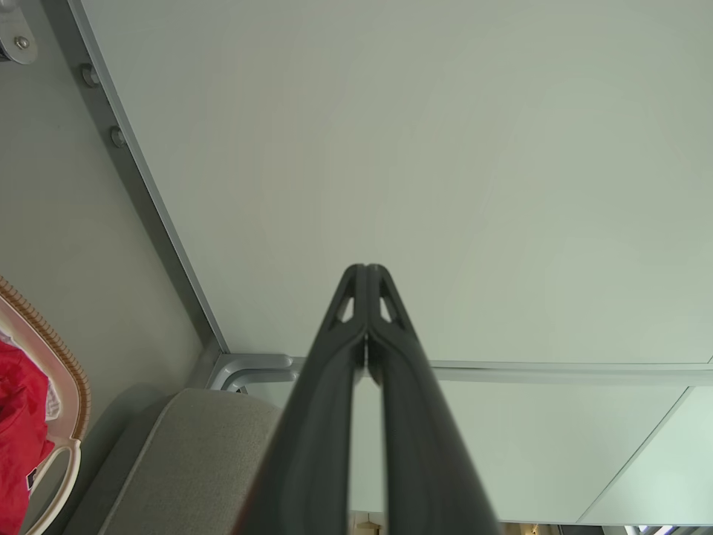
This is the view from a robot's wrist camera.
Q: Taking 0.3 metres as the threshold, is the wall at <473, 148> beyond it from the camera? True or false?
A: true
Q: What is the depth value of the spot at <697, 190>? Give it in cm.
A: The camera is 53.9 centimetres from the spot at <697, 190>.
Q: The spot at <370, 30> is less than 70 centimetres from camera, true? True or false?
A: true
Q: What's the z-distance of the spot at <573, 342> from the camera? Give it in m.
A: Estimated at 0.795 metres.
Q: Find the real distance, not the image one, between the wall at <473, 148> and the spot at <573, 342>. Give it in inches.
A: roughly 20.6 inches
